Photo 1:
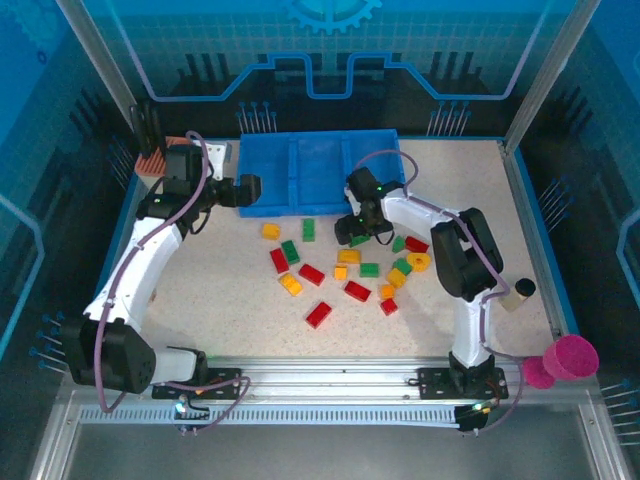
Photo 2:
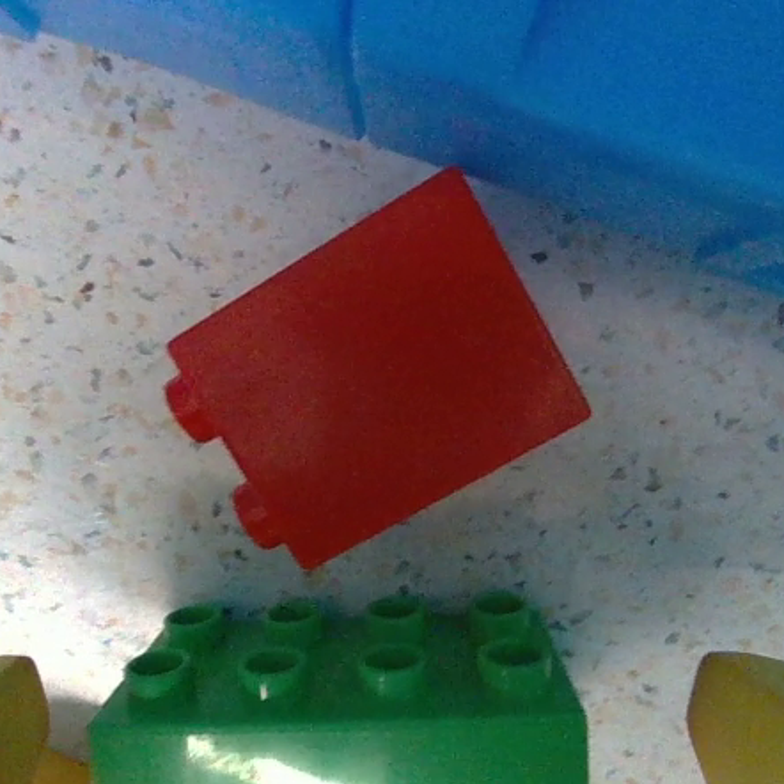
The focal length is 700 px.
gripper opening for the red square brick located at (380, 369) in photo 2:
37 millimetres.
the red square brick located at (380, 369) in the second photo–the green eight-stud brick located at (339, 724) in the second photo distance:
45 millimetres.
